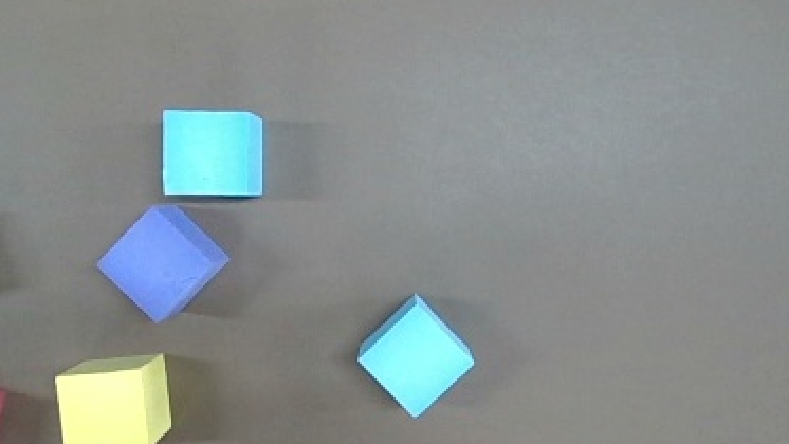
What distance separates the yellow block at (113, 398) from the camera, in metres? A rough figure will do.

0.59

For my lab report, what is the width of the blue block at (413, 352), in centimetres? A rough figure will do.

6

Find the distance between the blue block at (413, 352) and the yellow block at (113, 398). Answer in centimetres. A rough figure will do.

22

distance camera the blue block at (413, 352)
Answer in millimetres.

588

